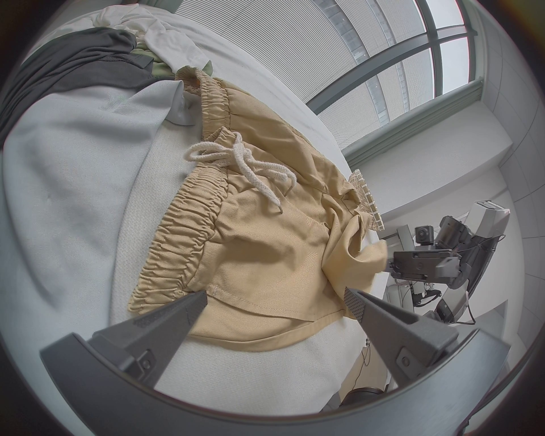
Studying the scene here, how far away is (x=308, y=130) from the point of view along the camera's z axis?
0.516 m

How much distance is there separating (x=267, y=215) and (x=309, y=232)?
8.9cm

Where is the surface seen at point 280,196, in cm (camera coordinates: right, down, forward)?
(1.0, -2.5, 16.0)

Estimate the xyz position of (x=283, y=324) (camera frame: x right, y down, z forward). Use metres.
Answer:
(0.011, 0.101, 0.121)

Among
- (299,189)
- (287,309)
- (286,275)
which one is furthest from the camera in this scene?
(299,189)

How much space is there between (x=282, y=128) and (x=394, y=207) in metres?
2.037

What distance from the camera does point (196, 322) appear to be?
81mm

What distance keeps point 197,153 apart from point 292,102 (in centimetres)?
65.4

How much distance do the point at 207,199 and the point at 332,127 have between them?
171.3 centimetres

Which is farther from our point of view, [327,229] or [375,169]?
[375,169]

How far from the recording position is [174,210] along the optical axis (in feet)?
0.274

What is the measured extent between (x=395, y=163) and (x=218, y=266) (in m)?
2.252

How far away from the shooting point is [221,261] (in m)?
0.097

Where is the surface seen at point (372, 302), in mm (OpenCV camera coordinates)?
(57, 48, 67)

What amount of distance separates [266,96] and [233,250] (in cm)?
44.6

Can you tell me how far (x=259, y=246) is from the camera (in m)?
0.119

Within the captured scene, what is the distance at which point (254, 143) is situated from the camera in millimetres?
156

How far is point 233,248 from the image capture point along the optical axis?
0.102m

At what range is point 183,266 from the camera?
0.246ft

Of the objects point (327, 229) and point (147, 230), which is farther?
point (327, 229)

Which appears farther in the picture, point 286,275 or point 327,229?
point 327,229

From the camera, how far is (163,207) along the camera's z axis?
95 millimetres

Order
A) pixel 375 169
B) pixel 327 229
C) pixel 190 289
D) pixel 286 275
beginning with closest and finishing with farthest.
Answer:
pixel 190 289 < pixel 286 275 < pixel 327 229 < pixel 375 169
